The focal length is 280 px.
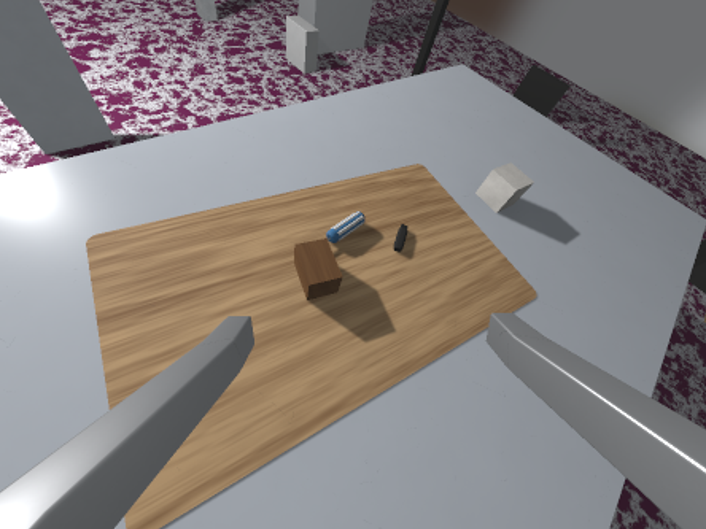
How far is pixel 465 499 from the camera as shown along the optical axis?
10.29 inches

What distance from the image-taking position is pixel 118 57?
186.6 cm

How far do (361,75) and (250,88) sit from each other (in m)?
0.99

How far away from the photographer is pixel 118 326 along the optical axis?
281 millimetres

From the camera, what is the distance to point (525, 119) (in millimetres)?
733

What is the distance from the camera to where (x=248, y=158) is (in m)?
0.45

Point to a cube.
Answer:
[503,186]

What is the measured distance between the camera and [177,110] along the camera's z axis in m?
1.70

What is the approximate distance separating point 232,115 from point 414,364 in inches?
78.27

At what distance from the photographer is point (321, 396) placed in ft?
0.93

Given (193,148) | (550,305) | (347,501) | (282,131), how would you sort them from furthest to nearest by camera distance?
(282,131), (193,148), (550,305), (347,501)

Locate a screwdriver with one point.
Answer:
(345,227)

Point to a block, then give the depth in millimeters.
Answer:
(317, 269), 317 millimeters

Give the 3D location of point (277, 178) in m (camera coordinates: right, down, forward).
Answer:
(-0.118, -0.134, 0.438)

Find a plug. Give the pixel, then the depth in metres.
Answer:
(401, 239), 0.406 metres

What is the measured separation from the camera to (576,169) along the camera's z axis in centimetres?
64.6

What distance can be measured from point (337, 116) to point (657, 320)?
645mm

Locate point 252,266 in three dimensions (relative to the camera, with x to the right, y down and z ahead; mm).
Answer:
(-125, 1, 347)

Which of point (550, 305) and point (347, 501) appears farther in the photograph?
point (550, 305)

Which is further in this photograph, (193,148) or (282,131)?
(282,131)

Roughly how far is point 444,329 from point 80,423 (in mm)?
367
